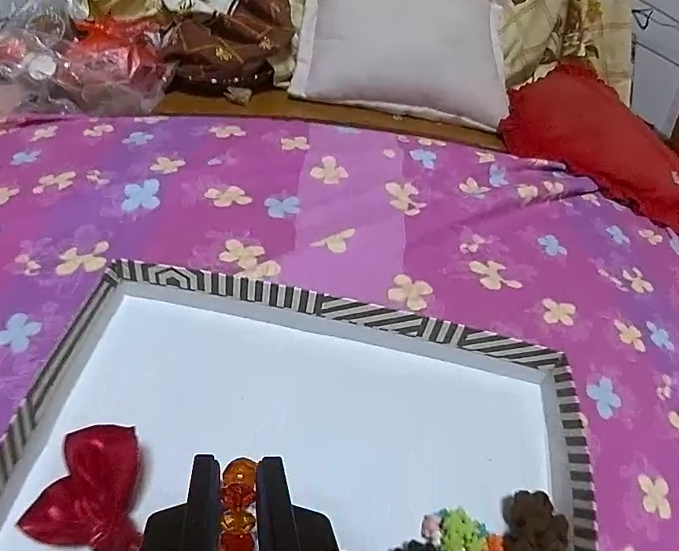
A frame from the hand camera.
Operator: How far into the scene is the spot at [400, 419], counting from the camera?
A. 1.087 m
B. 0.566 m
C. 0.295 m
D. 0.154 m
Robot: C. 0.295 m
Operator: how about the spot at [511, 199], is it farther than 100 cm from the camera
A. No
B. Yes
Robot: A. No
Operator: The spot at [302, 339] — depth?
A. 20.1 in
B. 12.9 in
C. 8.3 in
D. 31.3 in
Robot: B. 12.9 in
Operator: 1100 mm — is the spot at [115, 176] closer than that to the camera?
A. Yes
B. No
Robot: A. Yes
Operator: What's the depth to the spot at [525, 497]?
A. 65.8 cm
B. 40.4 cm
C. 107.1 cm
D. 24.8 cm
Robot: D. 24.8 cm
